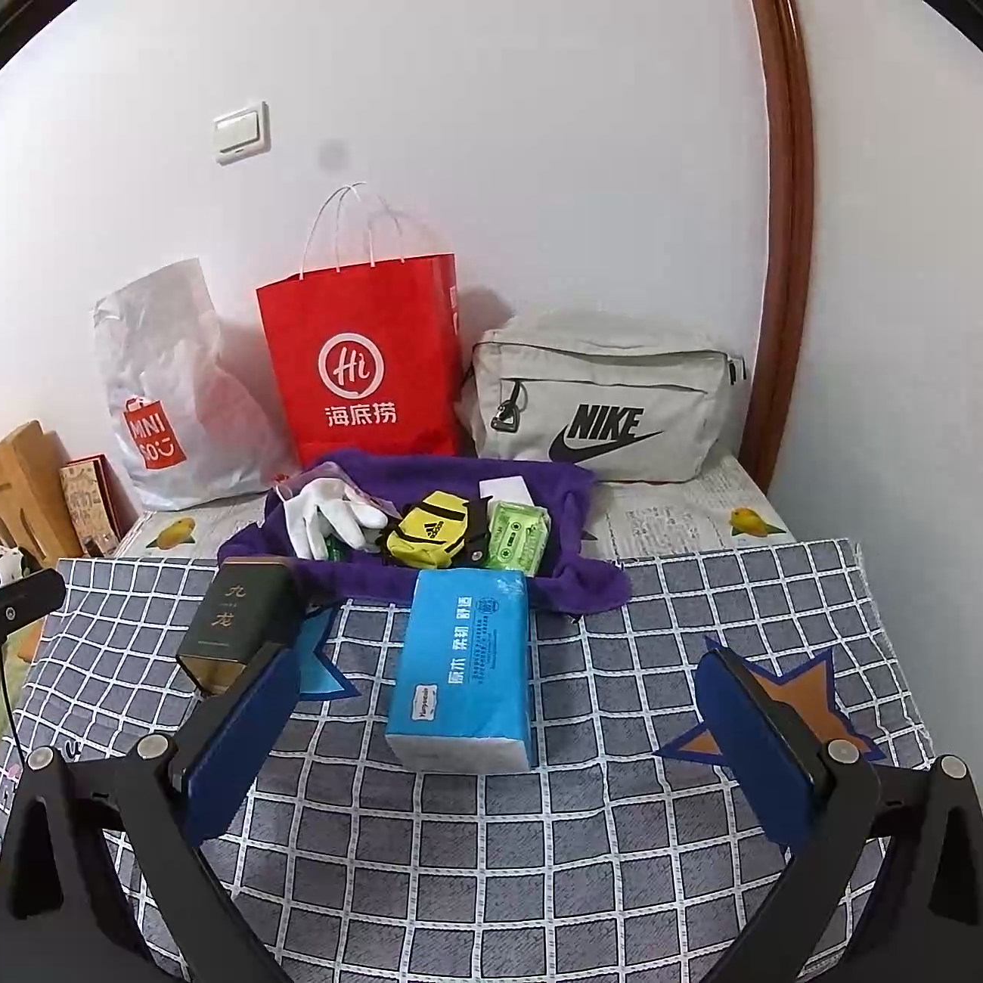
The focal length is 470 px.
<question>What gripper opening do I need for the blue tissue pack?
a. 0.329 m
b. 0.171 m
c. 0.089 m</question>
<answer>c</answer>
